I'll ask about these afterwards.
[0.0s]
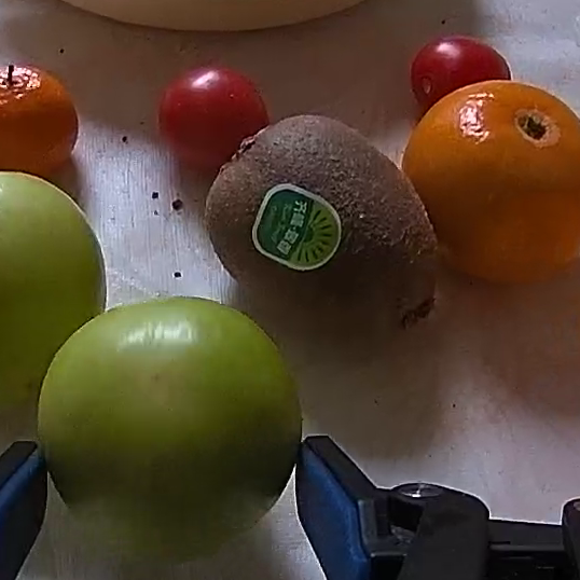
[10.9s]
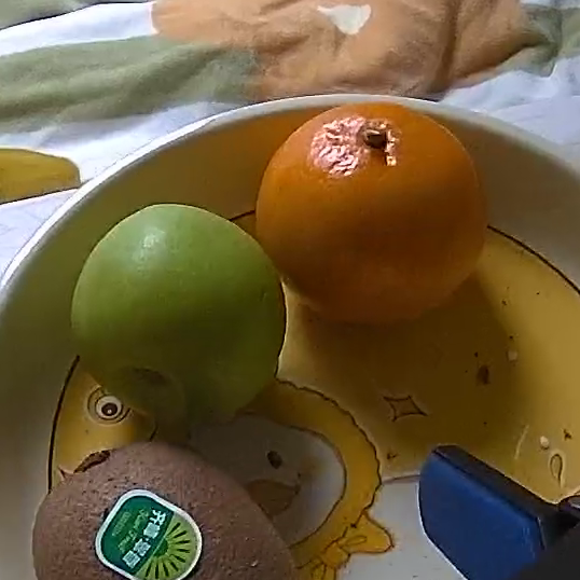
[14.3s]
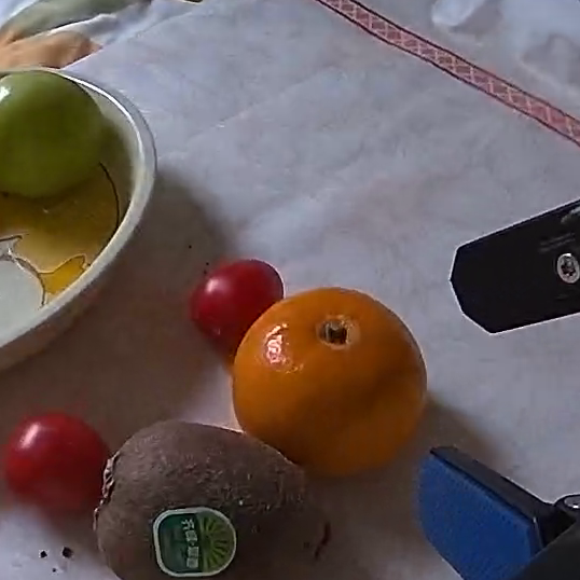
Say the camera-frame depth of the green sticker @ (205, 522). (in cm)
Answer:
19.5 cm
